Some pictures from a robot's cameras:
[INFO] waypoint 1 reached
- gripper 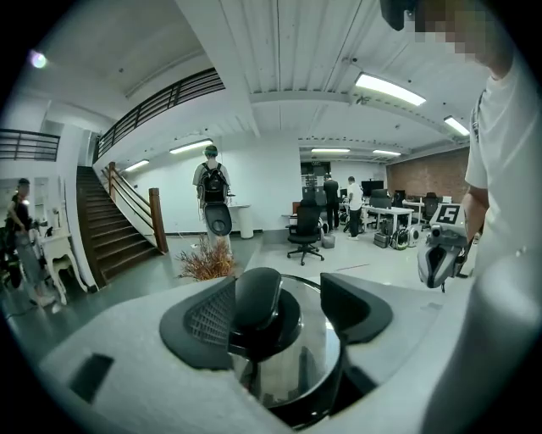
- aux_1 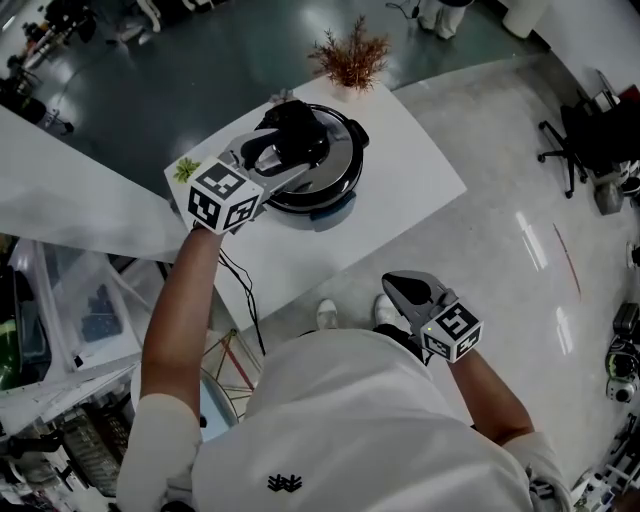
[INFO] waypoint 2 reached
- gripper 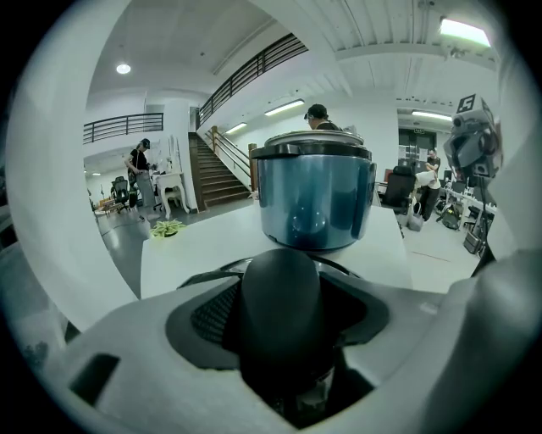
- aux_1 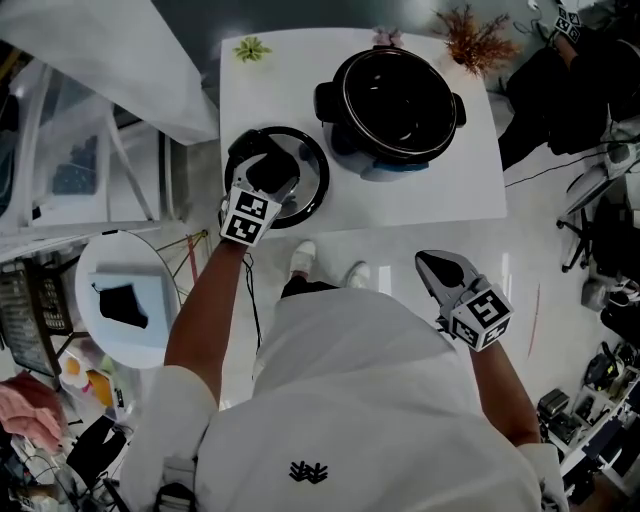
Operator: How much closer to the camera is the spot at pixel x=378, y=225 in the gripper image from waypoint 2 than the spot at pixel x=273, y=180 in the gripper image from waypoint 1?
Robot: 2.7 m
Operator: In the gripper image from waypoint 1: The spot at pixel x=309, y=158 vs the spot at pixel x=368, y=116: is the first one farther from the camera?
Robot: Yep
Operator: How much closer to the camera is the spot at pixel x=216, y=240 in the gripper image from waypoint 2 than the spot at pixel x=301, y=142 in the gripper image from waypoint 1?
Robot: 3.3 m
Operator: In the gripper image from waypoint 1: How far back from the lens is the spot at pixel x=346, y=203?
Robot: Around 4.4 m
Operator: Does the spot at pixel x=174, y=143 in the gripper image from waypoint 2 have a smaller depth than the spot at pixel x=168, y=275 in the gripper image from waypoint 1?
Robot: Nope
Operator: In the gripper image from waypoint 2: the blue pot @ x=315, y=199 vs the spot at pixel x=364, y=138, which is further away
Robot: The spot at pixel x=364, y=138
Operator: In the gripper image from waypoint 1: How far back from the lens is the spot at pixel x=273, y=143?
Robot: Around 2.9 m
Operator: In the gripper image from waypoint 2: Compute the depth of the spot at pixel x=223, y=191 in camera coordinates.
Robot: Around 2.8 m
